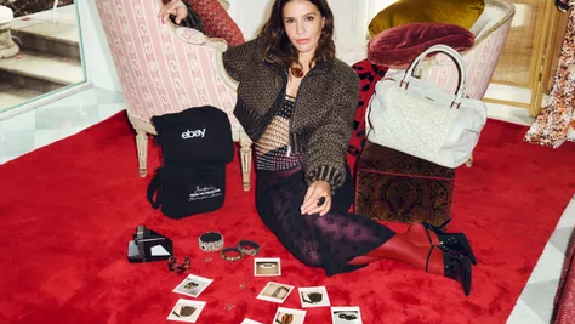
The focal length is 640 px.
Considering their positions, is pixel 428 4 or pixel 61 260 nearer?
pixel 61 260

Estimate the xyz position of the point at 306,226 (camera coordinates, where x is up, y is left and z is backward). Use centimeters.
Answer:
(-27, -8, -266)

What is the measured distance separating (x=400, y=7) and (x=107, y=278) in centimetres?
221

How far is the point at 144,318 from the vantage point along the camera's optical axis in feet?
8.18

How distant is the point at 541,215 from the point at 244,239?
1502 mm

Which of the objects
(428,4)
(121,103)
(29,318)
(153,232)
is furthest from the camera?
(121,103)

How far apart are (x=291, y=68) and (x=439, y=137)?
71 cm

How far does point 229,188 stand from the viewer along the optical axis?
3504 mm

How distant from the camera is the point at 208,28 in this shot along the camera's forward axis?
3358 mm

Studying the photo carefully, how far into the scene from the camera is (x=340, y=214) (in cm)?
262

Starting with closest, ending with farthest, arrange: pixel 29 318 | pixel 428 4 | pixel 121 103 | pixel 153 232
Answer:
pixel 29 318 → pixel 153 232 → pixel 428 4 → pixel 121 103

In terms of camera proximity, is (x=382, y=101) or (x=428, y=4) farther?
(x=428, y=4)

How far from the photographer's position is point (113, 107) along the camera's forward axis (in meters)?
4.59

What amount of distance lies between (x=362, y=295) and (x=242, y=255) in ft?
1.91

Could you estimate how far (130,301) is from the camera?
8.50ft

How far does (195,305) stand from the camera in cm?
255

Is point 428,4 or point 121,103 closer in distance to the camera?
point 428,4

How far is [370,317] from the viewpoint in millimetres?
2480

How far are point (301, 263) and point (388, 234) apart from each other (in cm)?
43

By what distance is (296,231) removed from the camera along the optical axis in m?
2.69

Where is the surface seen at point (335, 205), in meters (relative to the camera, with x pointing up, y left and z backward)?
(-0.19, -0.20, -2.73)

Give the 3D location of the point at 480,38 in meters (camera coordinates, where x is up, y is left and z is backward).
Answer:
(0.64, -1.00, -3.30)

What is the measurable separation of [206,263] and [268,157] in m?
0.54
